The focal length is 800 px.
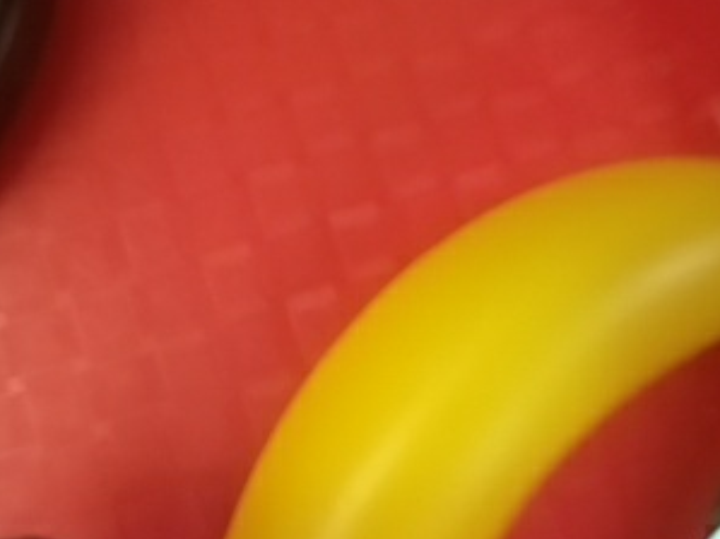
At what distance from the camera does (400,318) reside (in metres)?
0.078

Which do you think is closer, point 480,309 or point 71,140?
point 480,309

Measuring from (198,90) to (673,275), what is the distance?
0.061 meters

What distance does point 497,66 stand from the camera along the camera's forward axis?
0.102 m

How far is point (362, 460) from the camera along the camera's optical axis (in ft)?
0.241

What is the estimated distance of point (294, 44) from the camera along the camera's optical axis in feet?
0.335

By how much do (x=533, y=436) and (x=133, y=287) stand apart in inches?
2.02

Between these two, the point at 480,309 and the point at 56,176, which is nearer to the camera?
the point at 480,309

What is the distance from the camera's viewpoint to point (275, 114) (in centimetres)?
10.1

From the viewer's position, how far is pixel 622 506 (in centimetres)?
9.3

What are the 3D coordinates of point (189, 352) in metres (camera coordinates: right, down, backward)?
(-0.020, 0.010, -0.096)

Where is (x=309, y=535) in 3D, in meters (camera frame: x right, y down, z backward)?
(-0.005, 0.025, -0.073)

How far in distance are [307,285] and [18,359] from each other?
0.035 m

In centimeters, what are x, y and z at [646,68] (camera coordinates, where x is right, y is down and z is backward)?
(3.7, -2.6, -10.2)

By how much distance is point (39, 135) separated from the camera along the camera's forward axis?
0.100 m

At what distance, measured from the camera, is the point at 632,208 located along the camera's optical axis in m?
0.080

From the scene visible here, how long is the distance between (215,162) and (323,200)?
0.046 feet

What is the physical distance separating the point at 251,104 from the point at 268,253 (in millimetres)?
19

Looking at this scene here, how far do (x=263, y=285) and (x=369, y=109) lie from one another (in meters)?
0.026

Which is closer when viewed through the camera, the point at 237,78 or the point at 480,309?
the point at 480,309

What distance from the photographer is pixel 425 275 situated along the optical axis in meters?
0.081
